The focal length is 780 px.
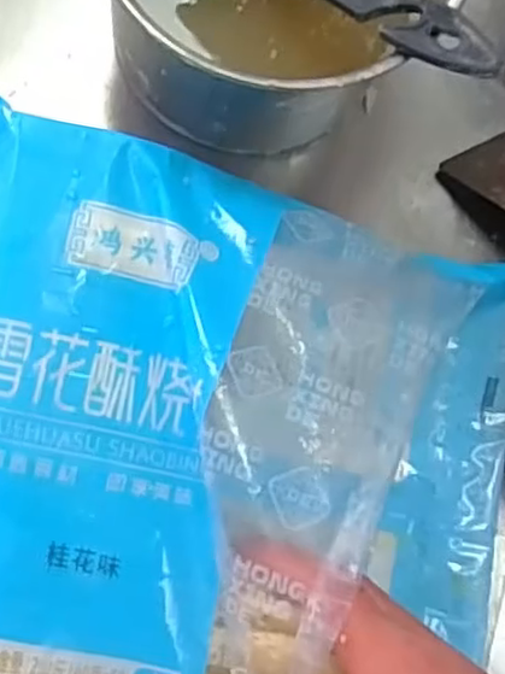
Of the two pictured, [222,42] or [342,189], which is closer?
[222,42]

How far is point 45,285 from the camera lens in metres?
0.31

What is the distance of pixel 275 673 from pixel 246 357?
0.374 feet

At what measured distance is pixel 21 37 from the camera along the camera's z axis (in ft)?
1.26

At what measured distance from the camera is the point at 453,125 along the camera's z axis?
1.358 feet

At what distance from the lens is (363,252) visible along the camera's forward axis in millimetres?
346

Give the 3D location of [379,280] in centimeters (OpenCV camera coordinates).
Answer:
(5.3, -2.4, 33.9)

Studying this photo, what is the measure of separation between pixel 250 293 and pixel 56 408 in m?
0.09

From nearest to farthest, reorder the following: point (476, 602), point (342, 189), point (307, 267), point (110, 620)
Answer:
point (110, 620)
point (307, 267)
point (476, 602)
point (342, 189)

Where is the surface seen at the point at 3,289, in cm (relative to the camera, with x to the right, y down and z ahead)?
(-10.3, -2.0, 31.3)

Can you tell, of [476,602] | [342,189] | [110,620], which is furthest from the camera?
[342,189]

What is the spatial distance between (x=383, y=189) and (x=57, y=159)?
171 mm

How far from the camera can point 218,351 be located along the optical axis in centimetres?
30.3

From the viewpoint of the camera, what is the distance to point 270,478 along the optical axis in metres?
0.29

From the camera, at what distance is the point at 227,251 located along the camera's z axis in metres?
0.33

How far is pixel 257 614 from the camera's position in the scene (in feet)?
0.91

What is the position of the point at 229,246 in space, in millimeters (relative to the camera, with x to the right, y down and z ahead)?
(-10, -38, 326)

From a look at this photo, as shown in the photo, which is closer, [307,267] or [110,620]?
[110,620]

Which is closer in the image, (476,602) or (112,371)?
(112,371)

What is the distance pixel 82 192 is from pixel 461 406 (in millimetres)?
206

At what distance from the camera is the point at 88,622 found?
29.7 cm

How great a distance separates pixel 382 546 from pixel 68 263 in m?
0.20

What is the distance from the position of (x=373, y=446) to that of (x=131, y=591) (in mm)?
109
